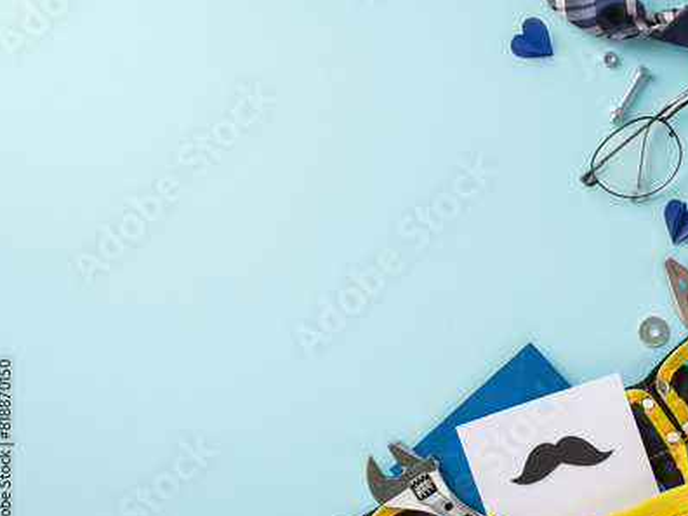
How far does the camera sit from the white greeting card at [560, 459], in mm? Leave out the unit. 607
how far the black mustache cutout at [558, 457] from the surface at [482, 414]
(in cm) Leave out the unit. 5.0
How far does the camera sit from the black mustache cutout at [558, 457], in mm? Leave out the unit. 608
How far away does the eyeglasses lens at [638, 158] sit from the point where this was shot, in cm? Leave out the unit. 62.5
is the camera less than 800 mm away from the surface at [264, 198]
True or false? True
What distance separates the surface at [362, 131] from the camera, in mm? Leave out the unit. 633
